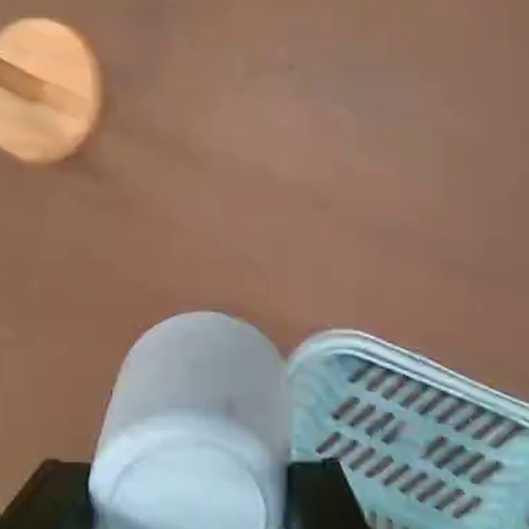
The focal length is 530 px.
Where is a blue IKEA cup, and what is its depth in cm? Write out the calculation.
Location: (189, 448)
Edges: (97, 445), (286, 459)
Apparent span = sqrt((286 - 97)**2 + (459 - 445)**2) = 190 px
Physical span ~ 4.6 cm
Depth = focal length * physical span / apparent span = 530 * 4.6 / 190 = 12.8 cm
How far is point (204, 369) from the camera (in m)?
0.136
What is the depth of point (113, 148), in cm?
56.6
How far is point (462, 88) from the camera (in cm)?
47.5
